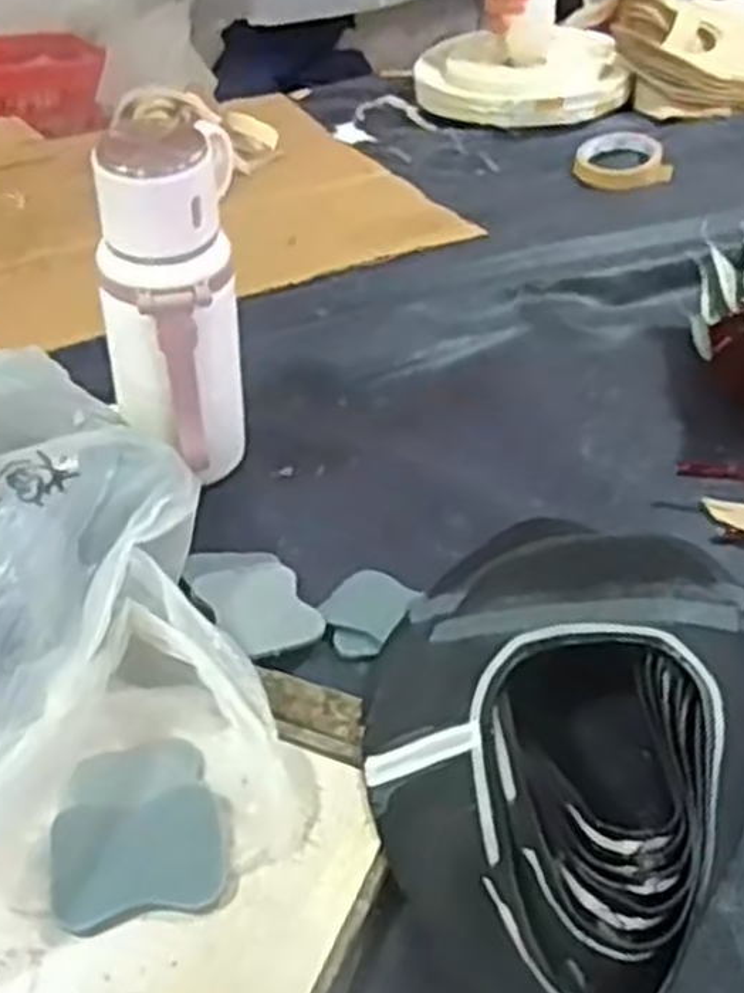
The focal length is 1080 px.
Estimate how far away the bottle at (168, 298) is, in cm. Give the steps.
Edge pixels: (175, 116), (202, 485)
Physical span: about 22.5 cm
Span in the image = sqrt((202 - 175)^2 + (485 - 116)^2) = 370 px
Depth = focal length * physical span / span in the image = 1080 * 22.5 / 370 = 65.7 cm
